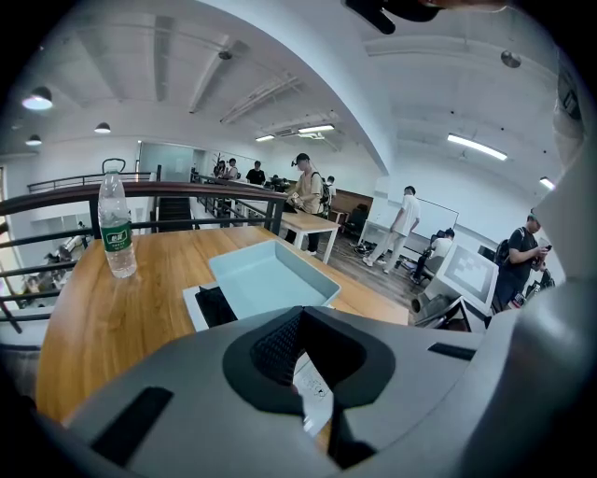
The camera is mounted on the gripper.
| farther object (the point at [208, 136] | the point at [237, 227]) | the point at [208, 136] |
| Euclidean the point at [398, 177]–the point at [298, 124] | 3.44 meters |
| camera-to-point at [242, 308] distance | 0.20 meters |
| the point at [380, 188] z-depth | 3.51 meters |
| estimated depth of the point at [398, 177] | 3.17 meters |
